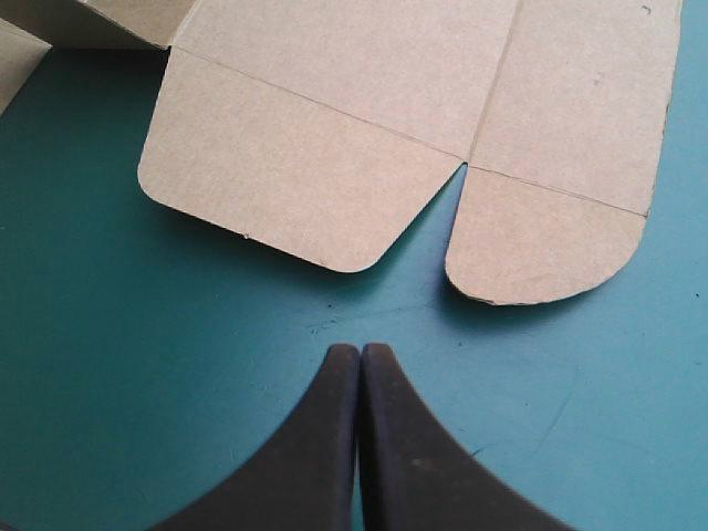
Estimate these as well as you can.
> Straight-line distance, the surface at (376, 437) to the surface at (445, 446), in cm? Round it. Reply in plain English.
~1cm
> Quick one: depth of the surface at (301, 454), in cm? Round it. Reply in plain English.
The depth is 8cm.
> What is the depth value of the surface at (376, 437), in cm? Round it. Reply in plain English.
Roughly 8cm from the viewpoint.
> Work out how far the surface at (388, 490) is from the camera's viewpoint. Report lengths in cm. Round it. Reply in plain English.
Estimated at 7cm.
